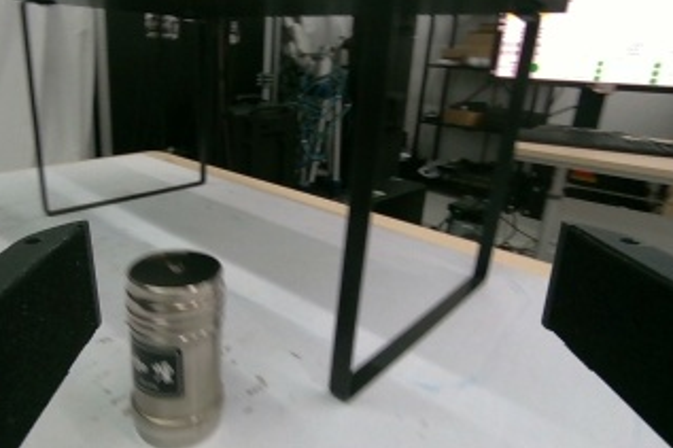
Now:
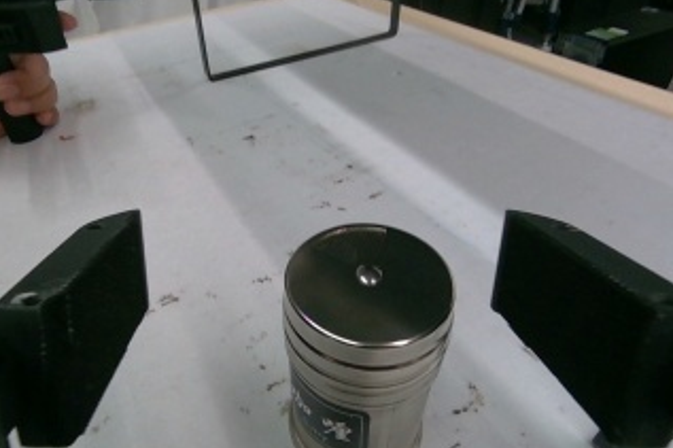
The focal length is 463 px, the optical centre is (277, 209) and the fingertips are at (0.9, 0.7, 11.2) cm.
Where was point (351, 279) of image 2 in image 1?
[166, 269]
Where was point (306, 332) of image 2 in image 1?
[139, 294]
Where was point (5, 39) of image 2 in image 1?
out of view
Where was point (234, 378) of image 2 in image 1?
[84, 402]
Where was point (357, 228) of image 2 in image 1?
[170, 252]
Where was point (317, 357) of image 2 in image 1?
[148, 309]
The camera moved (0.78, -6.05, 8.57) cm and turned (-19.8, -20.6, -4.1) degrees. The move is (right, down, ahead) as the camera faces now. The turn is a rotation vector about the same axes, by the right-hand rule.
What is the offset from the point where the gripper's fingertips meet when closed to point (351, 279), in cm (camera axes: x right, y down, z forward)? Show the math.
Same point in image 1: (166, 269)
Lens distortion: small
Corrected for the turn = (166, 269) rotated by (19.8, 20.6, 4.1) degrees = (338, 104)
Disparity in y = 104 - 279 = -175 px
Pixels from centre = 104 - 209 = -105 px
Depth = (focal length × move down - pixels from centre × move ahead) / disparity = (463 × (-6.05) - (-105) × 8.57) / (-175) = (-2801.15 - (-899.85)) / (-175) = -1901.3 / (-175) = 10.9 cm
Right of the camera = (x - centre x) × depth / focal length = (351 - 277) × 10.9 / 463 = 1.7 cm
Down from the camera = (y - centre y) × depth / focal length = (279 - 209) × 10.9 / 463 = 1.6 cm
From the fingertips = (right, down, depth) - fingertips = (1.7, 1.6, 10.9) - (0.9, 0.7, 11.2) = (0.8, 0.9, -0.3) cm
Between the fingers? yes
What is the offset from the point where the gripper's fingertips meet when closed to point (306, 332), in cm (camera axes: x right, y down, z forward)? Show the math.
Same point in image 1: (139, 294)
Lens distortion: small
Corrected for the turn = (139, 294) rotated by (19.8, 20.6, 4.1) degrees = (311, 127)
Disparity in y = 127 - 332 = -205 px
Pixels from centre = 127 - 209 = -82 px
Depth = (focal length × move down - pixels from centre × move ahead) / disparity = (463 × (-6.05) - (-82) × 8.57) / (-205) = (-2801.15 - (-702.74)) / (-205) = -2098.41 / (-205) = 10.2 cm
Right of the camera = (x - centre x) × depth / focal length = (306 - 277) × 10.2 / 463 = 0.6 cm
Down from the camera = (y - centre y) × depth / focal length = (332 - 209) × 10.2 / 463 = 2.7 cm
From the fingertips = (right, down, depth) - fingertips = (0.6, 2.7, 10.2) - (0.9, 0.7, 11.2) = (-0.3, 2.0, -1.0) cm
Between the fingers? maybe
